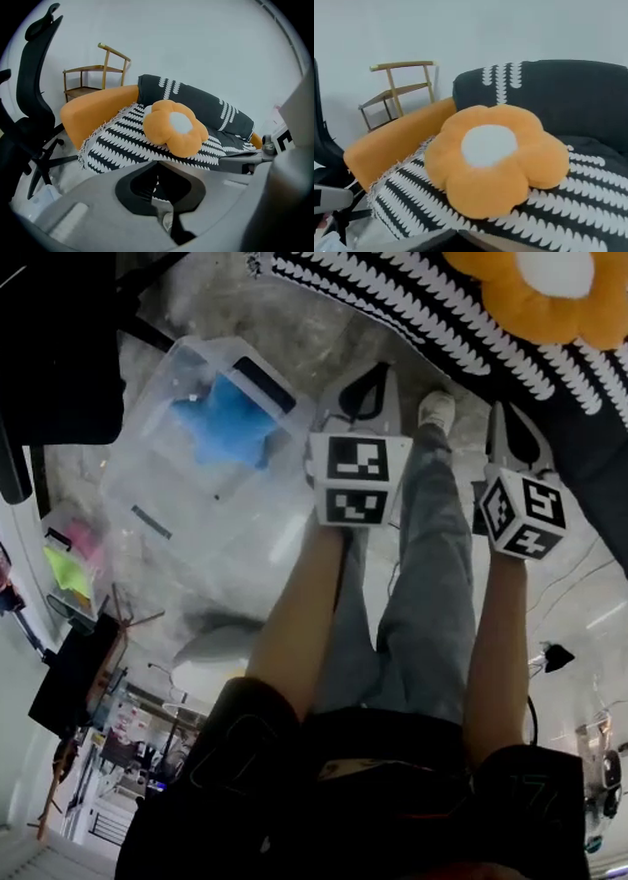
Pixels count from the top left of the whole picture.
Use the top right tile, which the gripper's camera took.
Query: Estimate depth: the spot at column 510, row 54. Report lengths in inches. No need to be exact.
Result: around 23 in
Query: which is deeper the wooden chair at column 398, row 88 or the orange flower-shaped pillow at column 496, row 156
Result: the wooden chair
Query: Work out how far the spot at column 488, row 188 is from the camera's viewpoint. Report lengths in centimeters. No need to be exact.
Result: around 19 cm
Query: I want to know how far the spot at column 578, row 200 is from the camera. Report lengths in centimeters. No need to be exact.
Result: around 20 cm
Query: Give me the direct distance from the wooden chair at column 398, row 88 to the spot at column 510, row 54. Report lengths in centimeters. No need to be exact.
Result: around 54 cm
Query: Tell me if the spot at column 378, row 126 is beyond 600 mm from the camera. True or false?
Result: true
